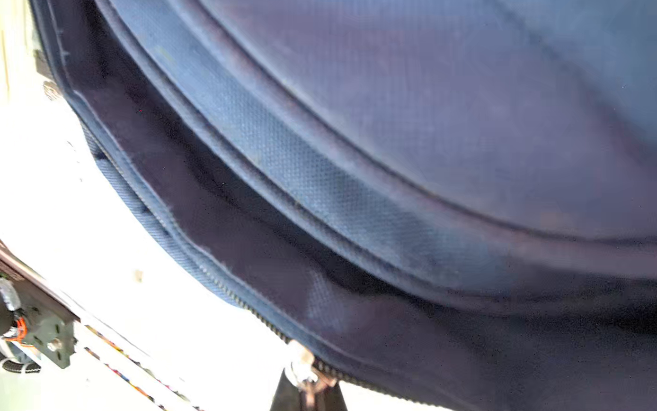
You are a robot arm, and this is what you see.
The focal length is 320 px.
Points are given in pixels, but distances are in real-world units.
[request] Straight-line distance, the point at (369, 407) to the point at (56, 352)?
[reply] 334 millimetres
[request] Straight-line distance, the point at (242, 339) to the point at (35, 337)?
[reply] 277 millimetres
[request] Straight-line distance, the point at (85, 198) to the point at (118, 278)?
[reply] 69 millimetres
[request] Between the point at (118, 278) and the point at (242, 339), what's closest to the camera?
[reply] the point at (242, 339)
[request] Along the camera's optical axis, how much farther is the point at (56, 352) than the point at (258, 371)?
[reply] 85 millimetres
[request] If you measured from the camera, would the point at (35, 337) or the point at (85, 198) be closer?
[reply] the point at (85, 198)
